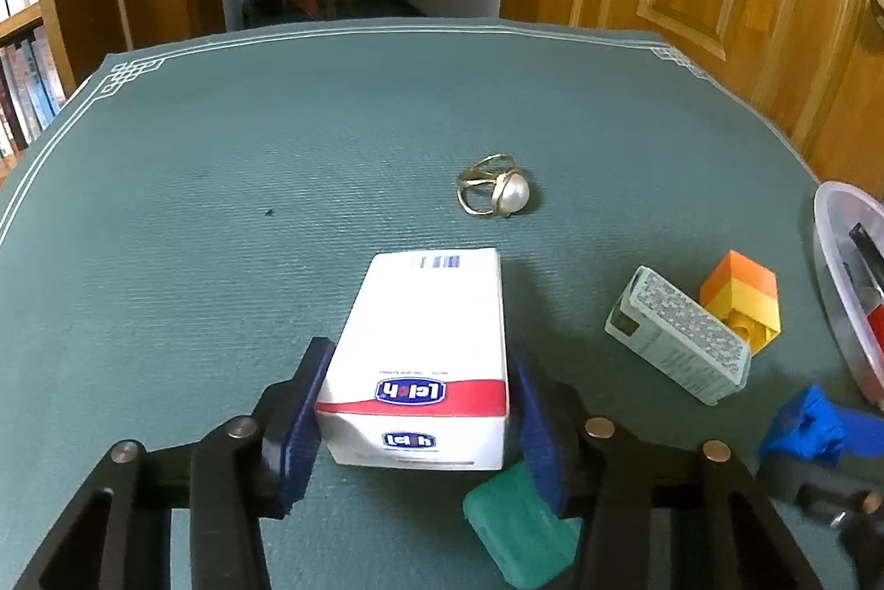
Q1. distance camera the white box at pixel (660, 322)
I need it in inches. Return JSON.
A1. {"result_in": 5.4}

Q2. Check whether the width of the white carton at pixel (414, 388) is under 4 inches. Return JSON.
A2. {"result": true}

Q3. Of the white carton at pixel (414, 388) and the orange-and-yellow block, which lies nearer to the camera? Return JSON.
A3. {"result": "white carton"}

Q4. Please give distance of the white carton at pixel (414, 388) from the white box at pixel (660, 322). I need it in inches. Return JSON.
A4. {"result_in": 4.1}

